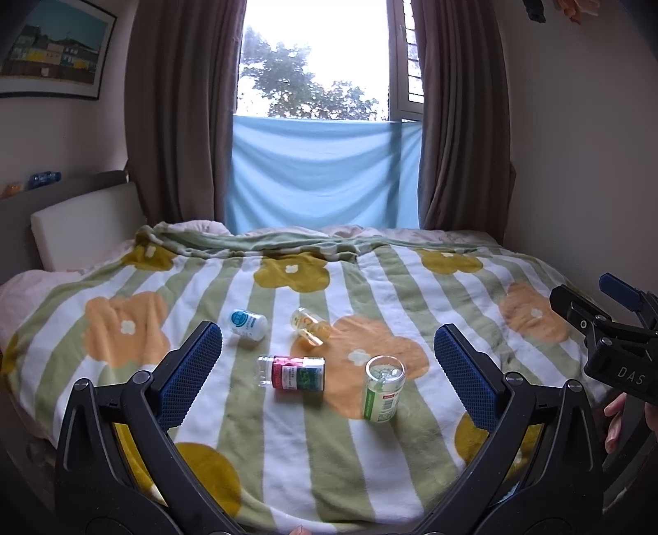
Give an estimate of the distance between the small amber jar @ (311, 324) and point (230, 158). Measure in mm. Tell me briefly.
Approximately 994 millimeters.
Let me know the depth of the red-labelled bottle. Measure in mm. Tell me briefly.
Maybe 385 millimeters.
Tell me the distance from the camera to point (392, 411). Measure in mm. Tell me briefly.
Around 340 millimeters.
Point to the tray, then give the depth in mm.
I'd need a view that shows the tray, and this one doesn't.
Say the depth of the flowered blanket @ (287, 452). Measure in mm. Tell me briefly.
283 millimeters from the camera.
